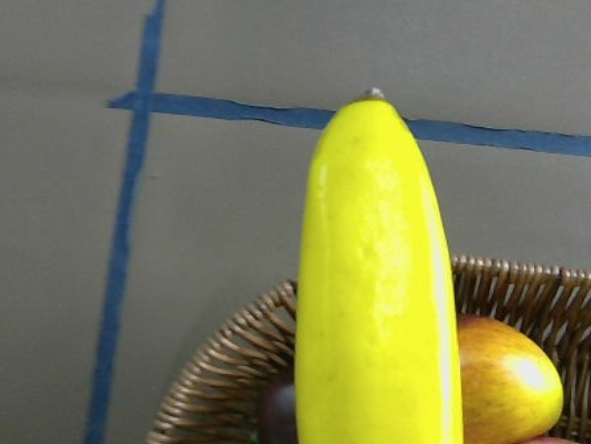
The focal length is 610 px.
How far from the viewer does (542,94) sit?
0.969 feet

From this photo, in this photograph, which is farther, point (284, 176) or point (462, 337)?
point (284, 176)

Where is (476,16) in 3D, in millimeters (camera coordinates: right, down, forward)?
(91, -103, 302)

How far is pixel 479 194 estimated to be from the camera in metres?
0.294

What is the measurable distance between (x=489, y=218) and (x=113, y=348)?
19.5 centimetres

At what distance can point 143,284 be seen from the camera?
30.7 centimetres

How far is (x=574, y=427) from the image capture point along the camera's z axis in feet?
0.885

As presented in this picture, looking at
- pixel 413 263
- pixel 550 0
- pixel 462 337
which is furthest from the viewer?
pixel 550 0

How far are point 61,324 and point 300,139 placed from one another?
0.492 ft

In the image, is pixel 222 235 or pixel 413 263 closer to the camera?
pixel 413 263

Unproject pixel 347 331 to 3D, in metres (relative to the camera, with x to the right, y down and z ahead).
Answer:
(0.010, 0.022, 0.122)

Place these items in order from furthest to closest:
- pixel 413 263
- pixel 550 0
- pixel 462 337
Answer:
pixel 550 0
pixel 462 337
pixel 413 263

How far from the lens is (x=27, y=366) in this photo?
0.310 m

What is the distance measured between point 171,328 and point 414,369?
0.206m

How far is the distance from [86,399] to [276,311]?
0.114m

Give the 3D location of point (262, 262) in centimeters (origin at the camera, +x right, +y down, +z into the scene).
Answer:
(-1.6, 2.0, 30.2)

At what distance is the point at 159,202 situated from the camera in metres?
0.310

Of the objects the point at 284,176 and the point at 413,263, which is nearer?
the point at 413,263

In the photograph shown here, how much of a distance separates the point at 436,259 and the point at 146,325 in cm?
20.9

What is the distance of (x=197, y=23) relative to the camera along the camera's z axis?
316 mm

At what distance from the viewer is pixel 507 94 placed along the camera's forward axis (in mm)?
297

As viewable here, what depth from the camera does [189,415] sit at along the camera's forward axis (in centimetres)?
25.7

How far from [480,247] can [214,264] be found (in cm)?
13.0
